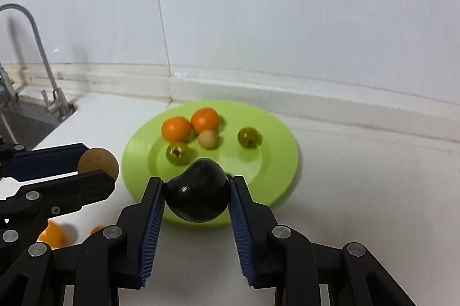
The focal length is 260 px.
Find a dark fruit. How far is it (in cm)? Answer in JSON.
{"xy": [197, 195], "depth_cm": 10.8}
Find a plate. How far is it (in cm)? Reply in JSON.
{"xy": [269, 166], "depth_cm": 28.9}
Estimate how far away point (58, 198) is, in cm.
10.5
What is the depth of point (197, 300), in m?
0.18
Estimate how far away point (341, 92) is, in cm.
33.7
